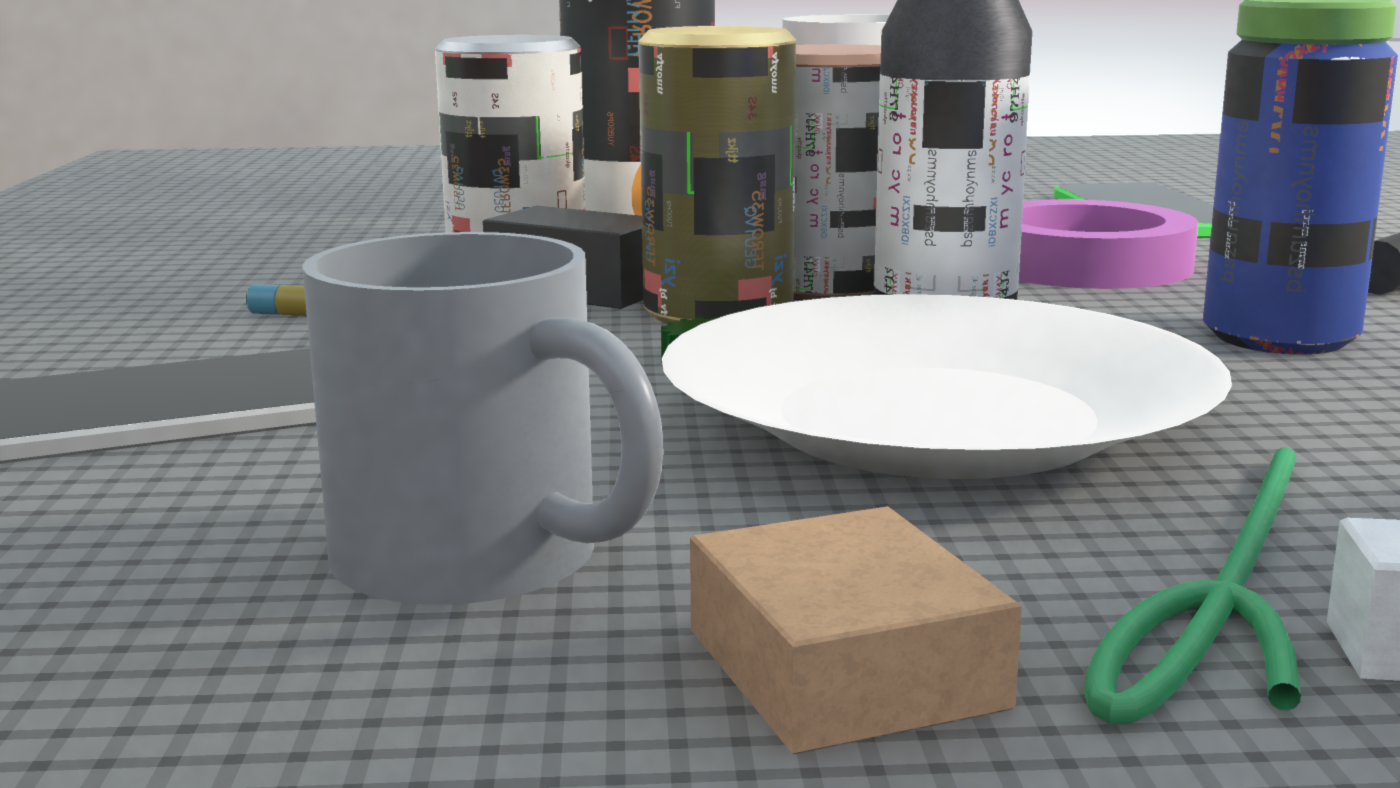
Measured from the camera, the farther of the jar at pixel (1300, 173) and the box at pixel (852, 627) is the jar.
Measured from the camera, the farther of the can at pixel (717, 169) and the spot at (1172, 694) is the can at pixel (717, 169).
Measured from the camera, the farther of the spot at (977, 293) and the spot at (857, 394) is the spot at (977, 293).
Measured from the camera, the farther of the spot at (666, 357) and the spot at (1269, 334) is the spot at (1269, 334).
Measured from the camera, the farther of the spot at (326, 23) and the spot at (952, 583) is the spot at (326, 23).
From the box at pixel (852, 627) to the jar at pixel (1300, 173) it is 35.1 cm.
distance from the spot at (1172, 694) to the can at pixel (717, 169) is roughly 33.9 cm
